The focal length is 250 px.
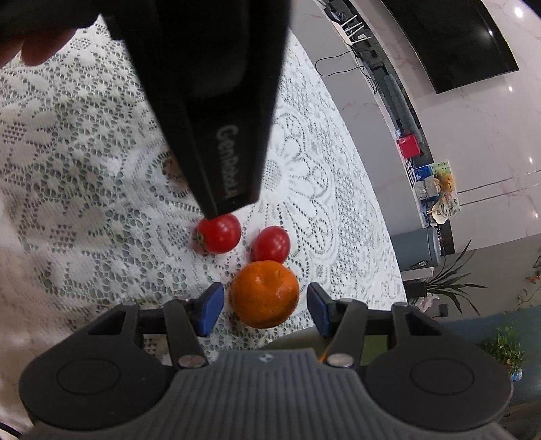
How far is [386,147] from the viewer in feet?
4.62

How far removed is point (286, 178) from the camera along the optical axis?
258mm

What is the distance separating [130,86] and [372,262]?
40.1cm

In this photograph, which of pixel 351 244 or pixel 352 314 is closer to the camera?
pixel 352 314

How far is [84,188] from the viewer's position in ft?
0.39

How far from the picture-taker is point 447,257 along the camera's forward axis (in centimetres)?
168.0

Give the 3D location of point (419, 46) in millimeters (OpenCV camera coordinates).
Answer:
(970, -1147, 1073)

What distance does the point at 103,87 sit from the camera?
131 mm

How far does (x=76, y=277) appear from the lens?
0.349ft

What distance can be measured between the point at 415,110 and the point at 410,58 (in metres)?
0.37

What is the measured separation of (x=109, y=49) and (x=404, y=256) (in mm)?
1647

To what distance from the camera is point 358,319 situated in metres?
0.08

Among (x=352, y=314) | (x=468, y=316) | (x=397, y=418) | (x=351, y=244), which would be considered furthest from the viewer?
(x=468, y=316)

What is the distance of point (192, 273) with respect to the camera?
16.1cm

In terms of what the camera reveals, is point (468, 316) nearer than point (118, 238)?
No

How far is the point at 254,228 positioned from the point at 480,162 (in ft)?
6.13

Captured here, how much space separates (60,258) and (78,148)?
0.217 feet

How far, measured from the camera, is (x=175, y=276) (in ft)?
0.50

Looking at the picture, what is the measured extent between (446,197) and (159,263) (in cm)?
189.9

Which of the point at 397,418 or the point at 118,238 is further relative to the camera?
the point at 118,238

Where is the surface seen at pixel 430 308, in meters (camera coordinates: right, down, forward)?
(1.536, 0.756, 1.931)

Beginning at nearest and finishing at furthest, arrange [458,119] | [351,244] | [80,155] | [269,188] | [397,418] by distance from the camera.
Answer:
1. [397,418]
2. [80,155]
3. [269,188]
4. [351,244]
5. [458,119]

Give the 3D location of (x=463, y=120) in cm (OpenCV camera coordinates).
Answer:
(131.6, -71.8, 120.0)
